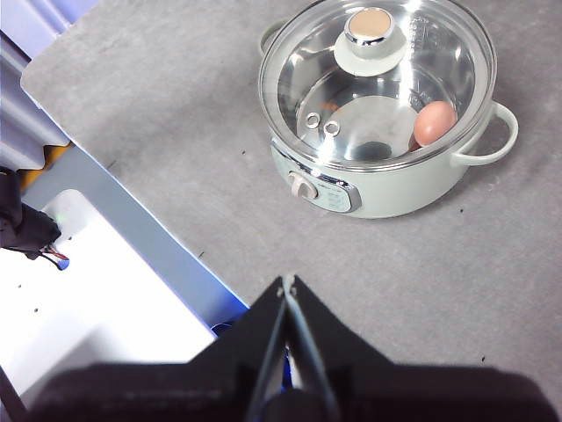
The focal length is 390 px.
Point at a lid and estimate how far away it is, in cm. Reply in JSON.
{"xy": [352, 69], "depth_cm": 38.0}
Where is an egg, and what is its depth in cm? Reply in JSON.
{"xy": [435, 119], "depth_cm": 43.3}
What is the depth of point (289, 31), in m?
0.455
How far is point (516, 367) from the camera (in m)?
0.402
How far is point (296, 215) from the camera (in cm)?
51.5
